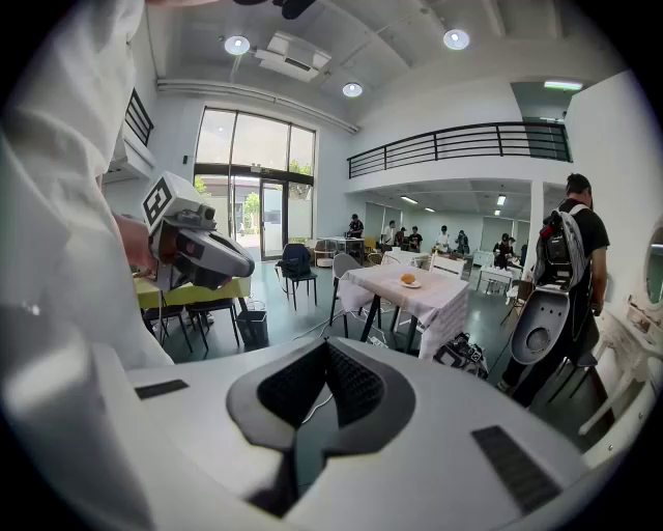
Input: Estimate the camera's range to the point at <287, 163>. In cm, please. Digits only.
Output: 418.1
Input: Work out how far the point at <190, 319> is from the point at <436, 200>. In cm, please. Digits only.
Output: 724.7
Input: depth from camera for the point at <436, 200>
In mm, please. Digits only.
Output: 4927
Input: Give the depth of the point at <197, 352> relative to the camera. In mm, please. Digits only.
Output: 1061
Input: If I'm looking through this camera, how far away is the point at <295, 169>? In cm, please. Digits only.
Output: 441.4
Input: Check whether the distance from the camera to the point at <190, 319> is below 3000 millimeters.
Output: Yes.
